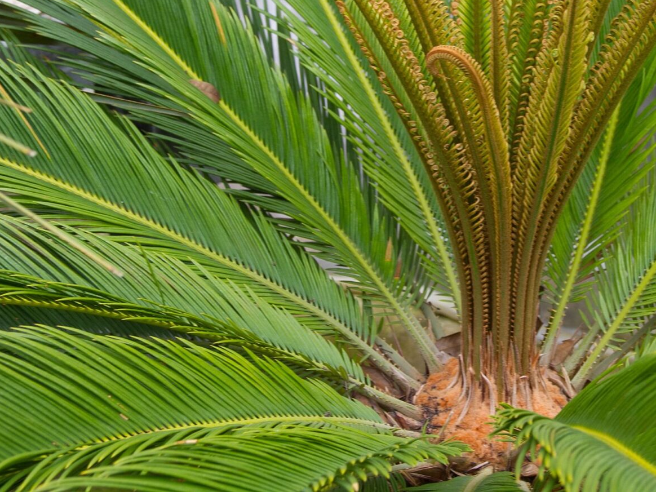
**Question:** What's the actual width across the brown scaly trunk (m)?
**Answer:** 0.16

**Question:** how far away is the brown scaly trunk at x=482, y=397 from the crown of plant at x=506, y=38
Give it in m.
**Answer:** 0.38

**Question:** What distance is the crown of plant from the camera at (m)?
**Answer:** 1.27

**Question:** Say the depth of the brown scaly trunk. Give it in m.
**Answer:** 1.28

